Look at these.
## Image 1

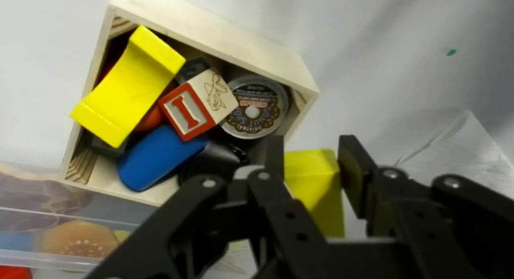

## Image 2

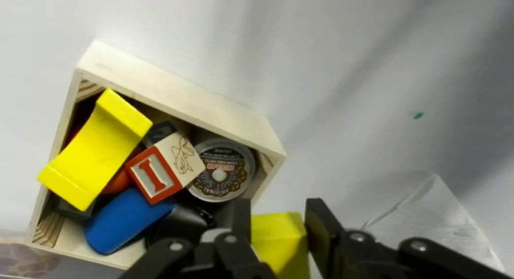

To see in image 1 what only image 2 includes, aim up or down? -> up
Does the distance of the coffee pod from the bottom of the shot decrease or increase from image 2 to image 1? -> increase
